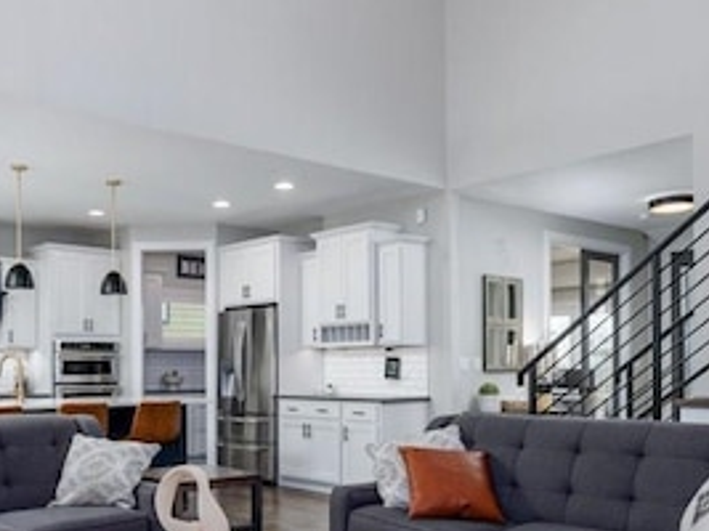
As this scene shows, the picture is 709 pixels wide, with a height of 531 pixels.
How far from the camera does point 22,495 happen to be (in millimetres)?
3800

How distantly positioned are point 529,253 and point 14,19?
5.06m

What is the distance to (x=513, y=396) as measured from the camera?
7.88 meters

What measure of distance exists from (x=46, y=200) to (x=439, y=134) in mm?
3476

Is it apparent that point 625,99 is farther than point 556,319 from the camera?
No

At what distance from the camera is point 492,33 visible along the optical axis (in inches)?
279

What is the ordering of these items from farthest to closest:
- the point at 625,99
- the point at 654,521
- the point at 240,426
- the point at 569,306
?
1. the point at 569,306
2. the point at 240,426
3. the point at 625,99
4. the point at 654,521

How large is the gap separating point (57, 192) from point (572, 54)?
422 centimetres

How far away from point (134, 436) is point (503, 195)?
12.4ft

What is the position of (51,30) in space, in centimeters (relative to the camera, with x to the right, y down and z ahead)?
(-174, -133, 487)

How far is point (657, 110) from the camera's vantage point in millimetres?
6027

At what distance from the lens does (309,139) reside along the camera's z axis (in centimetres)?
620

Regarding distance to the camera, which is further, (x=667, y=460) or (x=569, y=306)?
(x=569, y=306)

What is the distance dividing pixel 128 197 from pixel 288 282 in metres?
1.74

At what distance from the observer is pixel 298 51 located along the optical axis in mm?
6251

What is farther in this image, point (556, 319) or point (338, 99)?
point (556, 319)

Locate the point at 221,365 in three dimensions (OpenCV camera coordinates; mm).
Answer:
(-1367, 1023, 8428)

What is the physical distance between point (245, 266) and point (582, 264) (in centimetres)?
365

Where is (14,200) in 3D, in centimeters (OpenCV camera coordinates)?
(-306, -57, 741)

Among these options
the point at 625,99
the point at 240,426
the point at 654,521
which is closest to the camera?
the point at 654,521

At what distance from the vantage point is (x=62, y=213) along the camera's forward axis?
318 inches

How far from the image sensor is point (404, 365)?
761 centimetres

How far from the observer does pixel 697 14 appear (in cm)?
592
